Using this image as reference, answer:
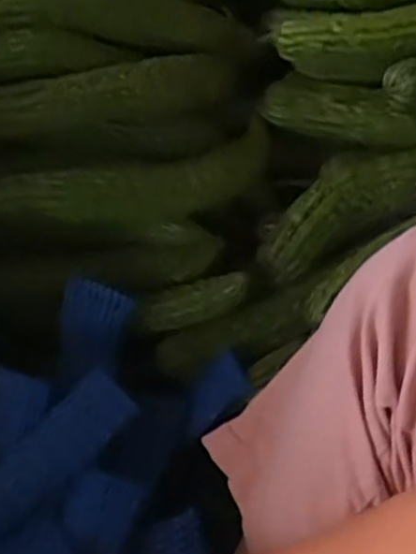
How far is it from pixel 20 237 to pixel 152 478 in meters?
0.228

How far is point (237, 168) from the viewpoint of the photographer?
0.662m

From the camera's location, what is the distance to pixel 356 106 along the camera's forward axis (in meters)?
0.637

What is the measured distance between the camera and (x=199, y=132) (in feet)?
2.119

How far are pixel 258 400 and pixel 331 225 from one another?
0.581 feet

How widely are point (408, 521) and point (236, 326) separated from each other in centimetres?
30.5

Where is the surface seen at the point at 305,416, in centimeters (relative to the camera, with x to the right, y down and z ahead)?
(6.2, 9.1, 47.0)

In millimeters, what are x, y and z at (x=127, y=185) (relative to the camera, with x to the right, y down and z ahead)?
(-66, -72, 594)

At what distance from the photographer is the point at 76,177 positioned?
0.590m

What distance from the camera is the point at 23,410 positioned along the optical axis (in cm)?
55.3

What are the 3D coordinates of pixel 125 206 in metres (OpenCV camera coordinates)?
(-0.070, -0.057, 0.603)

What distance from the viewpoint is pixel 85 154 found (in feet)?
2.073

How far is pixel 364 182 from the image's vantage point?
612 millimetres

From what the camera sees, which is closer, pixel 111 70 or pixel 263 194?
pixel 111 70

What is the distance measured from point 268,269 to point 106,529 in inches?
9.93

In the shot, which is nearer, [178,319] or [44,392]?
[44,392]

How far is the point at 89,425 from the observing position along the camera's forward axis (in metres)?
0.565

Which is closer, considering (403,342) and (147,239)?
(403,342)

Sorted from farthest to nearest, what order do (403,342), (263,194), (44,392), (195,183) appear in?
(263,194)
(195,183)
(44,392)
(403,342)

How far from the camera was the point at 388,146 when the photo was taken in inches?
26.19

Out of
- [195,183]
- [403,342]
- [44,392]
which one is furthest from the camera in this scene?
[195,183]

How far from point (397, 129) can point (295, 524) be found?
0.353 m

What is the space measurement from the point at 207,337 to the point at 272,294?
6.6 cm
